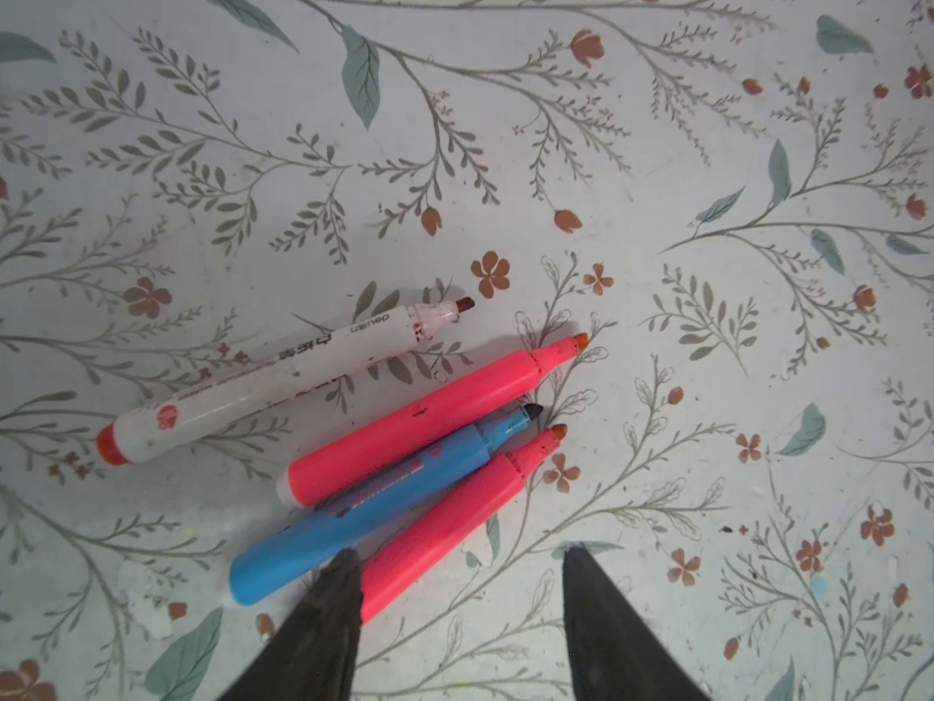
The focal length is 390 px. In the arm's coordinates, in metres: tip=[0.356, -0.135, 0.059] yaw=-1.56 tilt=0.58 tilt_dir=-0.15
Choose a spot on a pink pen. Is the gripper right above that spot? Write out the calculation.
Pink pen: pixel (489, 488)
Spot straight below the gripper: (450, 514)
Error right in the picture ≈ 0.014 m
Error up in the picture ≈ 0.008 m
Picture right, in the arm's axes = (cos(yaw), sin(yaw)) = (cos(-1.56), sin(-1.56)) = (0.011, -1.000)
Picture up, in the arm's axes = (-sin(yaw), cos(yaw)) = (1.000, 0.011)
Move = error right · picture right + error up · picture up = 0.014 · (0.011, -1.000) + 0.008 · (1.000, 0.011) = (0.008, -0.014) m
New position = tip + move = (0.356, -0.135) + (0.008, -0.014) = (0.364, -0.149) m
Distance to move = √(0.008² + (-0.014)²) = 0.016 m
Lined up (within 0.02 m)? 0.016 < 0.02, so yes
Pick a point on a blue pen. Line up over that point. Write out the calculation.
Blue pen: pixel (356, 512)
Spot straight below the gripper: (450, 514)
Error right in the picture ≈ -0.032 m
Error up in the picture ≈ 0.002 m
Picture right, in the arm's axes = (cos(yaw), sin(yaw)) = (cos(-1.56), sin(-1.56)) = (0.011, -1.000)
Picture up, in the arm's axes = (-sin(yaw), cos(yaw)) = (1.000, 0.011)
Move = error right · picture right + error up · picture up = -0.032 · (0.011, -1.000) + 0.002 · (1.000, 0.011) = (0.002, 0.032) m
New position = tip + move = (0.356, -0.135) + (0.002, 0.032) = (0.358, -0.103) m
Distance to move = √(0.002² + 0.032²) = 0.032 m
Lined up before moving (within 0.02 m)? 0.032 ≥ 0.02, so no
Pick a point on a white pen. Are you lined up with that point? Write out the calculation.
White pen: pixel (185, 417)
Spot straight below the gripper: (450, 514)
Error right in the picture ≈ -0.086 m
Error up in the picture ≈ 0.033 m
Picture right, in the arm's axes = (cos(yaw), sin(yaw)) = (cos(-1.56), sin(-1.56)) = (0.011, -1.000)
Picture up, in the arm's axes = (-sin(yaw), cos(yaw)) = (1.000, 0.011)
Move = error right · picture right + error up · picture up = -0.086 · (0.011, -1.000) + 0.033 · (1.000, 0.011) = (0.032, 0.086) m
New position = tip + move = (0.356, -0.135) + (0.032, 0.086) = (0.388, -0.049) m
Distance to move = √(0.032² + 0.086²) = 0.092 m
Lined up (within 0.02 m)? 0.092 ≥ 0.02, so no
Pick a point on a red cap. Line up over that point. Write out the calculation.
Red cap: pixel (108, 448)
Spot straight below the gripper: (450, 514)
Error right in the picture ≈ -0.108 m
Error up in the picture ≈ 0.024 m
Picture right, in the arm's axes = (cos(yaw), sin(yaw)) = (cos(-1.56), sin(-1.56)) = (0.011, -1.000)
Picture up, in the arm's axes = (-sin(yaw), cos(yaw)) = (1.000, 0.011)
Move = error right · picture right + error up · picture up = -0.108 · (0.011, -1.000) + 0.024 · (1.000, 0.011) = (0.023, 0.108) m
New position = tip + move = (0.356, -0.135) + (0.023, 0.108) = (0.379, -0.027) m
Distance to move = √(0.023² + 0.108²) = 0.110 m
Lined up before moving (within 0.02 m)? 0.110 ≥ 0.02, so no
